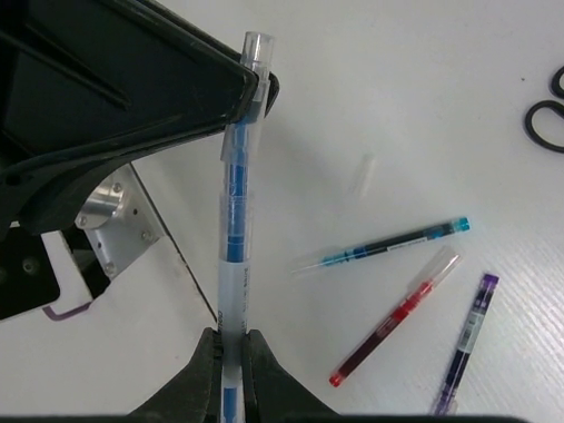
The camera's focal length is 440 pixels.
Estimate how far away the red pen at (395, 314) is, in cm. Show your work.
Physical size ≈ 14.0 cm
Opposite edges: (333, 385), (454, 250)
Size in the image = √((454 - 333)² + (385 - 250)²) = 181 px
Distance = focal length · physical size / size in the image = 440 · 14.0 / 181 = 34.0 cm
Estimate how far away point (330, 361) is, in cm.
36.3
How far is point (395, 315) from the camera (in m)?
0.334
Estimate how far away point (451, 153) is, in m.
0.321
